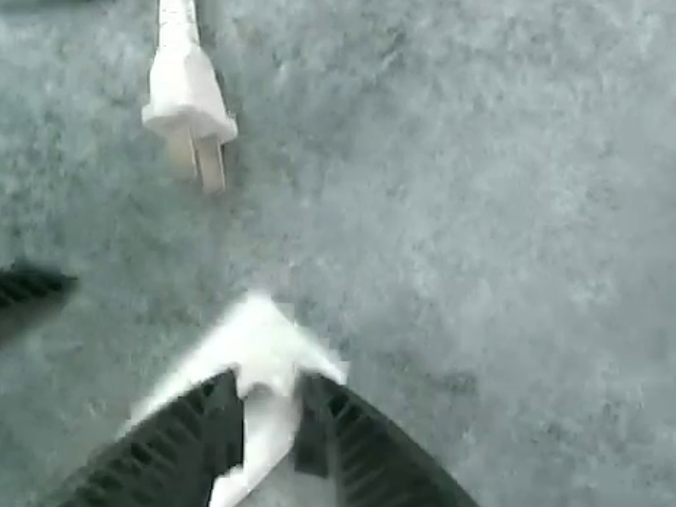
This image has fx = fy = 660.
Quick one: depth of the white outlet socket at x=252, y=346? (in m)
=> 0.157
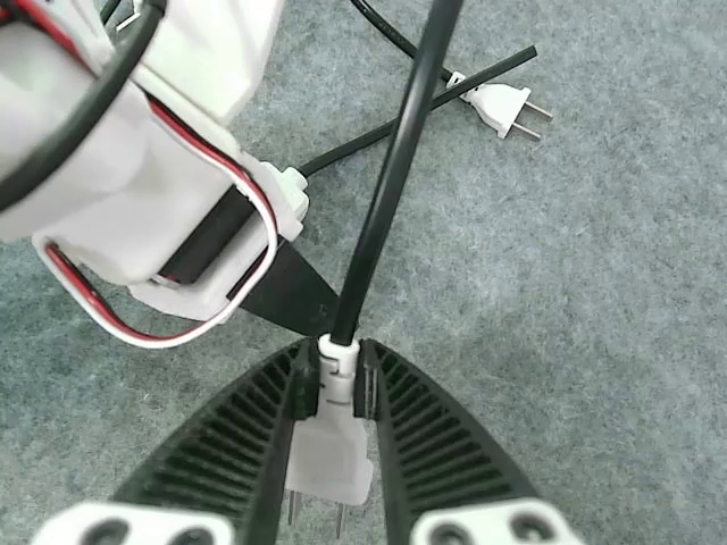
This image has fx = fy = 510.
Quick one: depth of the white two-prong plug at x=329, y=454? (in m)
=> 0.141
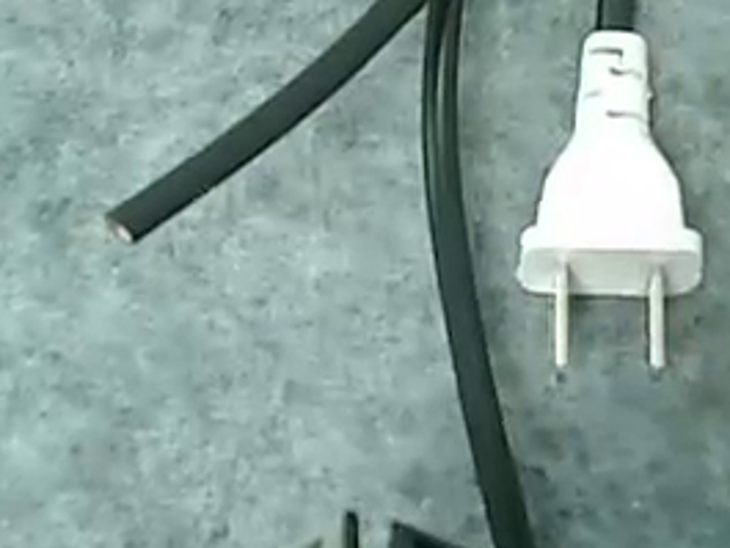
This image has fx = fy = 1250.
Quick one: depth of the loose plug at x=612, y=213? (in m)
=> 0.154
